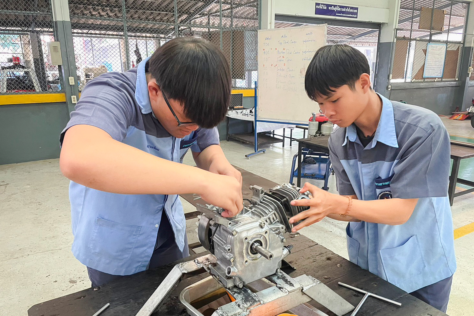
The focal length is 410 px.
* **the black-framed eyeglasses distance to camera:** 116 cm
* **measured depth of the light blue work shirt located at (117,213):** 129 cm
